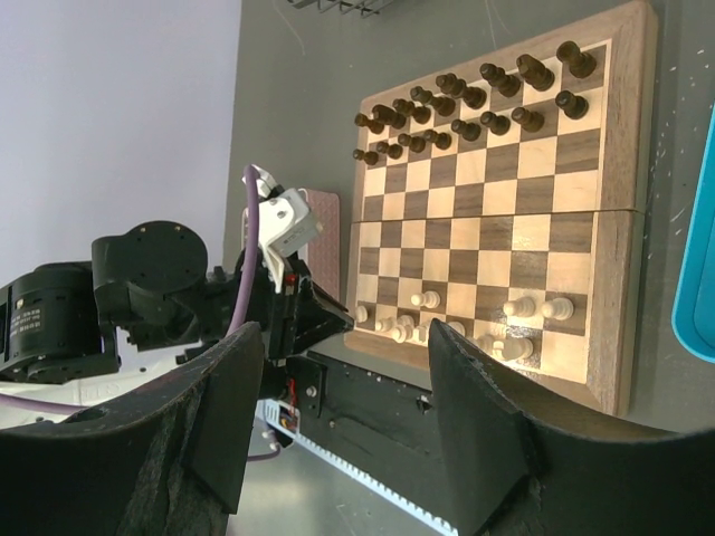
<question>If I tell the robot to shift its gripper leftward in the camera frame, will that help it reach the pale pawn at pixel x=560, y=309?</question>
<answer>no</answer>
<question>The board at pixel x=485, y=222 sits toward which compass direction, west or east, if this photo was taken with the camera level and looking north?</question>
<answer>east</answer>
